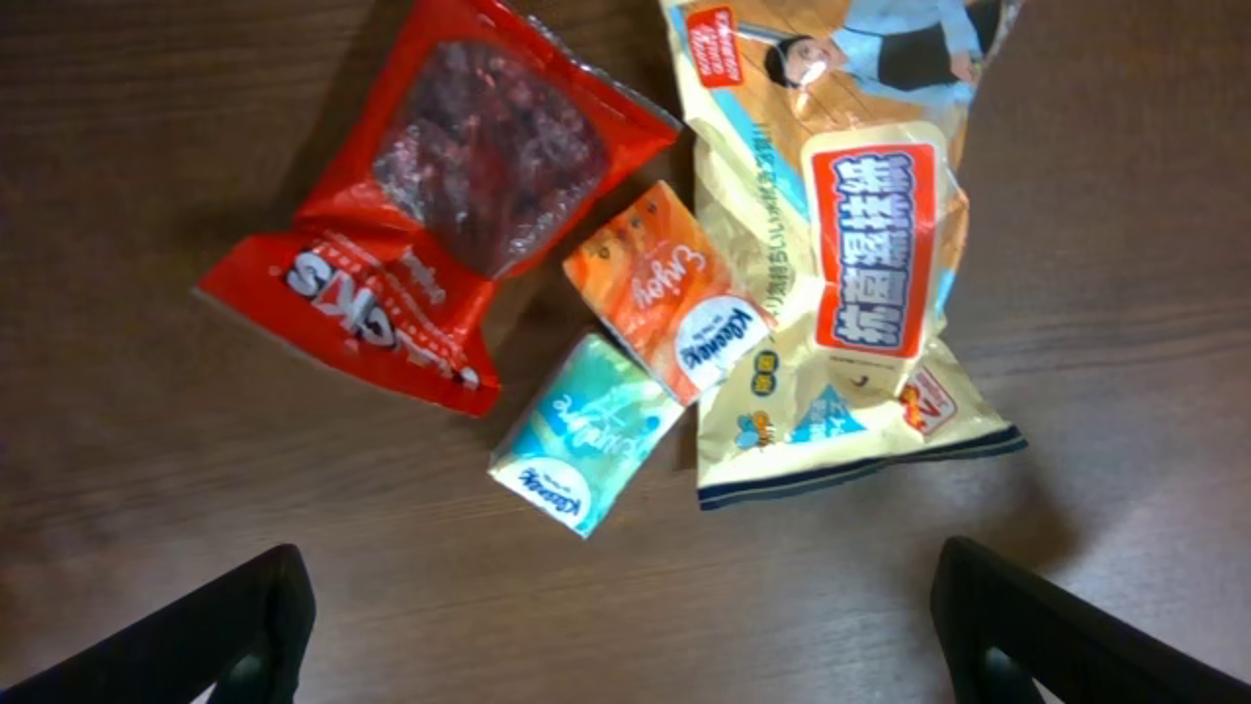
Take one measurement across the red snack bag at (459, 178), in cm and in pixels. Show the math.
Real span ≈ 14.9 cm
Edge pixels: (331, 365), (554, 41)
Apparent span = √((554 - 331)² + (365 - 41)²) = 393 px
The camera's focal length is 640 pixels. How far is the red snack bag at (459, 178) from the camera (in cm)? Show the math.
Depth = focal length × real span / apparent span = 640 × 14.9 / 393 = 24.3 cm
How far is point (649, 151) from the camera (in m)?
0.25
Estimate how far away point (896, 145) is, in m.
0.22
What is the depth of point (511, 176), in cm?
23.3
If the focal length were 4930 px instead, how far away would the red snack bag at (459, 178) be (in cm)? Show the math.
Depth = focal length × real span / apparent span = 4930 × 14.9 / 393 = 186.9 cm
